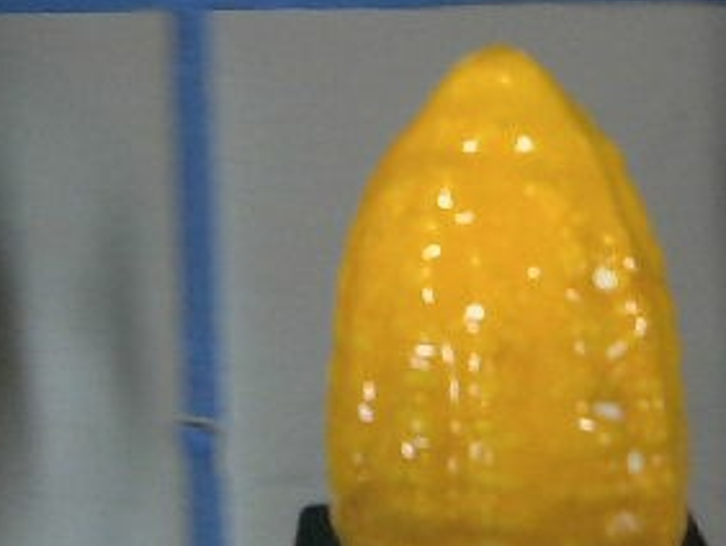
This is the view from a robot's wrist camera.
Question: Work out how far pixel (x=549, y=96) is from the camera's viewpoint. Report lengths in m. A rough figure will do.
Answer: Roughly 0.14 metres.

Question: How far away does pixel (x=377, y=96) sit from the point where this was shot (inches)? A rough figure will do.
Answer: Its depth is about 11 inches.

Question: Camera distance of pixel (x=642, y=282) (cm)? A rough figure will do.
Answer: Its depth is about 13 centimetres.

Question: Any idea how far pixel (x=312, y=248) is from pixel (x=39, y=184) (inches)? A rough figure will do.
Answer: Roughly 3 inches.

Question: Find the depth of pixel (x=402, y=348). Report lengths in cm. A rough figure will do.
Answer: The camera is 13 centimetres from pixel (x=402, y=348).

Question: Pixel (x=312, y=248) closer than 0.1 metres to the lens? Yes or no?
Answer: No

